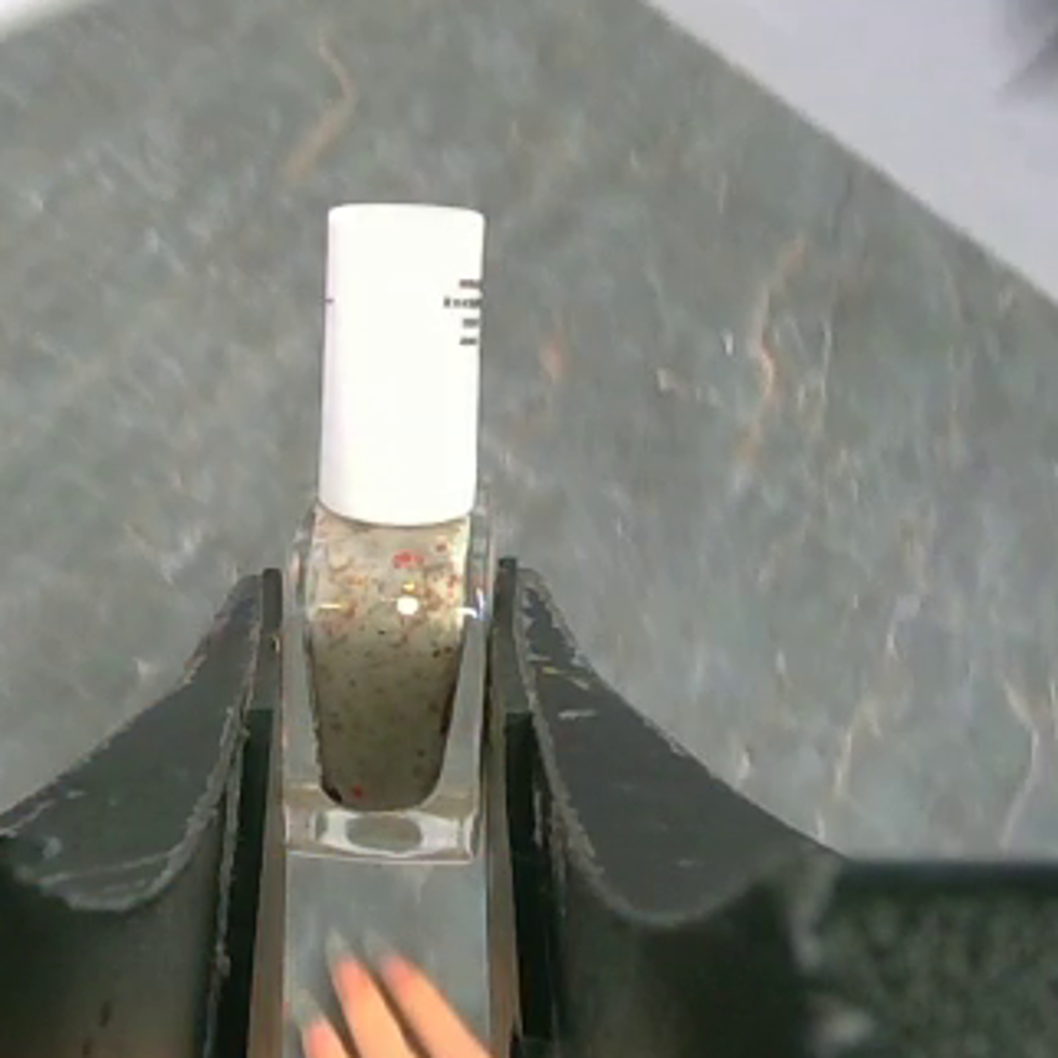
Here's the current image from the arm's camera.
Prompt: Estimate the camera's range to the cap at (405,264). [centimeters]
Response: 12.5 cm.

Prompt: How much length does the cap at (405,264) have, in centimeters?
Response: 3.1 cm.

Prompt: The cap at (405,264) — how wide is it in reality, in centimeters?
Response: 1.5 cm.

